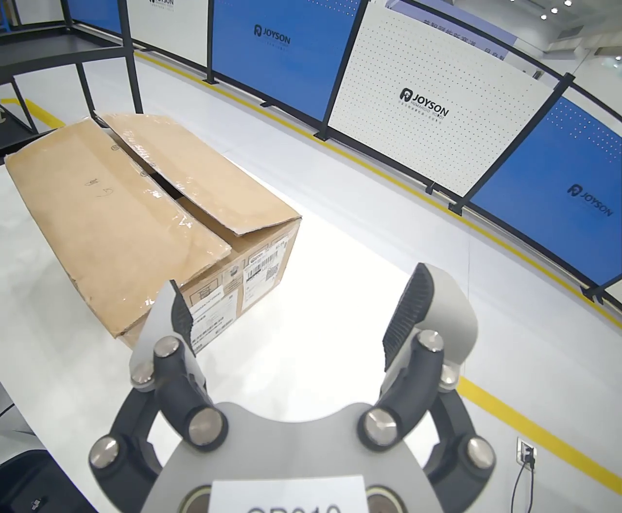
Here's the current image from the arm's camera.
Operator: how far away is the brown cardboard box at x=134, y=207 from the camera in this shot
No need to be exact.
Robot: Around 25 cm
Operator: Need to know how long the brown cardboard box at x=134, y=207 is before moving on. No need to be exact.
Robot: Around 36 cm
